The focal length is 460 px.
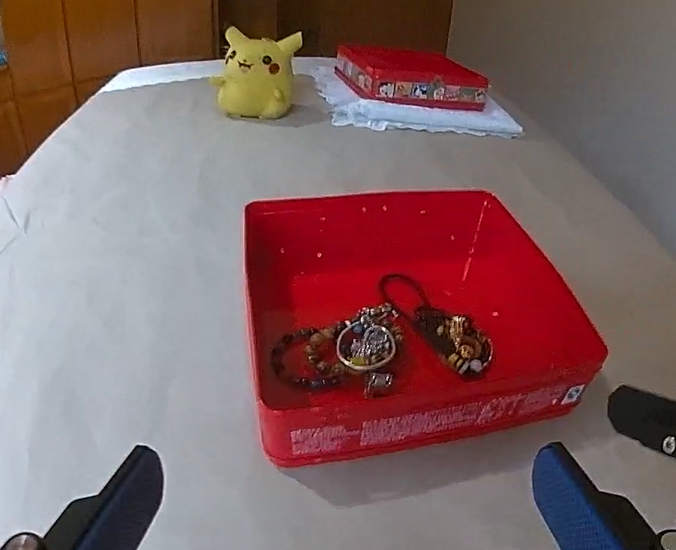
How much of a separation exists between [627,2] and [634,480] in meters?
1.471

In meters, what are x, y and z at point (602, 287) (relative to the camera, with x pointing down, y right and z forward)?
(0.009, 0.293, 0.452)

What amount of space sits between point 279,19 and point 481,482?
2.457m

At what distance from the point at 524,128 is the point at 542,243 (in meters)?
0.440

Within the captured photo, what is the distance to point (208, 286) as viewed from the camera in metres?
0.415

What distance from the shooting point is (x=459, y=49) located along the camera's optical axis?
2421mm

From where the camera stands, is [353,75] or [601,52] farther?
[601,52]

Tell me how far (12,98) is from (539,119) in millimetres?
2512

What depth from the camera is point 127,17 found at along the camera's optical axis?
173.0 cm

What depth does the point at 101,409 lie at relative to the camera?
0.999 feet

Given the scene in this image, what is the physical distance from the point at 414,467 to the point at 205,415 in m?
0.152

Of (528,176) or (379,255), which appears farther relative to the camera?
(528,176)

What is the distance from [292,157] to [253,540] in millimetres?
506

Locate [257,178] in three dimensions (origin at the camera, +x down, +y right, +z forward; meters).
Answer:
(-0.125, -0.103, 0.579)

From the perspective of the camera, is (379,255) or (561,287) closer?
(561,287)

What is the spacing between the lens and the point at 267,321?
38.8 cm

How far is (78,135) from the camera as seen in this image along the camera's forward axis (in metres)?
0.705

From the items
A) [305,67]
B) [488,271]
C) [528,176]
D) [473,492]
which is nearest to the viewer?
[473,492]

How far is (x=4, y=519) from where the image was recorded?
0.223 m

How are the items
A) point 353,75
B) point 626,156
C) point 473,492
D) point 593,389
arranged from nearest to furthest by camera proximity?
point 473,492, point 593,389, point 353,75, point 626,156

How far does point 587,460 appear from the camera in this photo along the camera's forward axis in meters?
0.289

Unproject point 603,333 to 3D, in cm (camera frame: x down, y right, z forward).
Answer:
(5.2, 26.0, 39.5)

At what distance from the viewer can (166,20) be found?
1.785 metres
